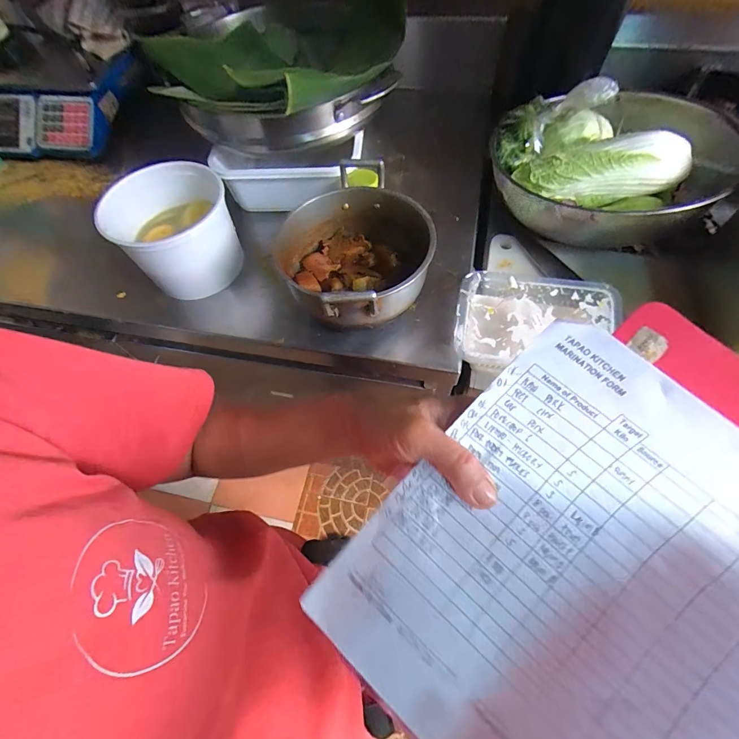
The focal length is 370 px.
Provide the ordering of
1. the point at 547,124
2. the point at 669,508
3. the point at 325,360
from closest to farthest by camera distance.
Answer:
1. the point at 669,508
2. the point at 325,360
3. the point at 547,124

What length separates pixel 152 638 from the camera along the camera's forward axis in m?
0.161

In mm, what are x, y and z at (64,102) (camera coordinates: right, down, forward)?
(-546, -477, 669)

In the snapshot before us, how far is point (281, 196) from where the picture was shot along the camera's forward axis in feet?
1.972

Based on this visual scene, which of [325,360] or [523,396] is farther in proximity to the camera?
[325,360]

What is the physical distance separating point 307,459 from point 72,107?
810 millimetres

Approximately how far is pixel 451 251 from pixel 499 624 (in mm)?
534

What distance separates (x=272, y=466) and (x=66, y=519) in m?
0.162

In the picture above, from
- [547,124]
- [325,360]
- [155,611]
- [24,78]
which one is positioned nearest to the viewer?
[155,611]

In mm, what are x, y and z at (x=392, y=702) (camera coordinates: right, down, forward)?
(11, 160, 180)

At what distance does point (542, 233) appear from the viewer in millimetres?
577

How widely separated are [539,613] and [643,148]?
23.21 inches

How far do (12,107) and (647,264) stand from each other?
1.176 meters

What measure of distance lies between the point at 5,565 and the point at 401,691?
177 millimetres

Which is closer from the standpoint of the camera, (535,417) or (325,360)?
(535,417)

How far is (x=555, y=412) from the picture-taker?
19.7 centimetres

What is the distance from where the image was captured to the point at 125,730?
5.61 inches

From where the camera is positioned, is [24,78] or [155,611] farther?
[24,78]

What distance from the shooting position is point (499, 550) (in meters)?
0.202

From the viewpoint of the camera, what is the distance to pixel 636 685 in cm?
18.2

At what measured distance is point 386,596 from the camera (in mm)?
196

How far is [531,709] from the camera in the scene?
0.595 ft

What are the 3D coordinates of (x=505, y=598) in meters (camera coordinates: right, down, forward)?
(0.072, 0.120, 0.196)
